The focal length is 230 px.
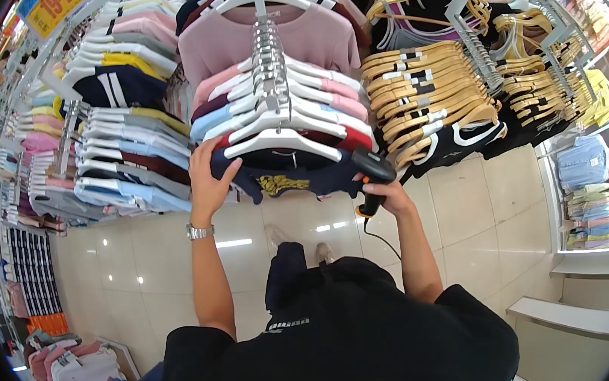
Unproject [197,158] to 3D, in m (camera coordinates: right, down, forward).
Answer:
(-0.216, -0.062, 0.426)

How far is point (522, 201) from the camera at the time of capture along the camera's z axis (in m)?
1.253

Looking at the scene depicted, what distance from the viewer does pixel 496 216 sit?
4.359ft

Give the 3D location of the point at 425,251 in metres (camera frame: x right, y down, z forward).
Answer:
(0.264, 0.138, 0.445)

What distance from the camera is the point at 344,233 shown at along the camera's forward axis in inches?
59.45

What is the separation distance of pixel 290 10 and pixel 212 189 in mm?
401

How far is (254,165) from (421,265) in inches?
19.03

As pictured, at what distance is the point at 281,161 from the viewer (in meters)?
0.616

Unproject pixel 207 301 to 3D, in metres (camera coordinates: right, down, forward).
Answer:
(-0.193, 0.223, 0.393)

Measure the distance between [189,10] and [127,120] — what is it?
1.096 ft

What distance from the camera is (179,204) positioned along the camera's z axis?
1.850 ft

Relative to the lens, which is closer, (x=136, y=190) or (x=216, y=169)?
(x=216, y=169)

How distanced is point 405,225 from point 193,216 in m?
0.440

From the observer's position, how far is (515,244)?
4.025 feet

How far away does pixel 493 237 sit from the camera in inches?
52.14

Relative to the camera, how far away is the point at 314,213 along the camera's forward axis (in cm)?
137.4

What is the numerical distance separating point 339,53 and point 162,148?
521mm

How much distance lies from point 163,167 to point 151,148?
0.209 ft

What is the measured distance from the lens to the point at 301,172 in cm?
63.0
